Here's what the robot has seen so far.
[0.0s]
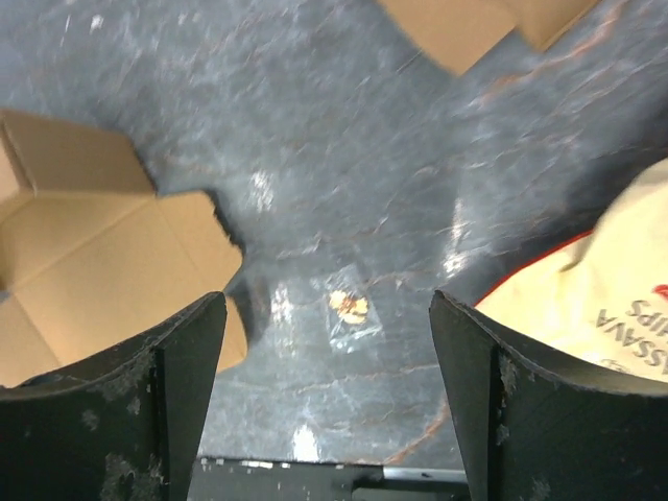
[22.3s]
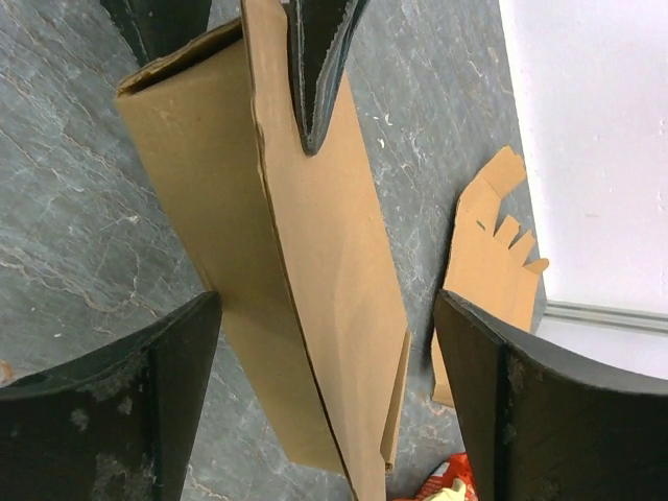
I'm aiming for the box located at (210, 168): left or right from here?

Left.

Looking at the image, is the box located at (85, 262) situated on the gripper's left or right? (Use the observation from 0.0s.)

Left.

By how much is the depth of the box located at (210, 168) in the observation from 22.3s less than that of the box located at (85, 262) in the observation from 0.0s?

21.1 cm.

